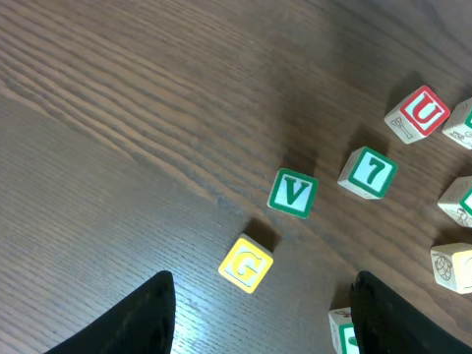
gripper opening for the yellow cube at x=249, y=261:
1.2 inches
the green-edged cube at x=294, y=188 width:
1.2 inches
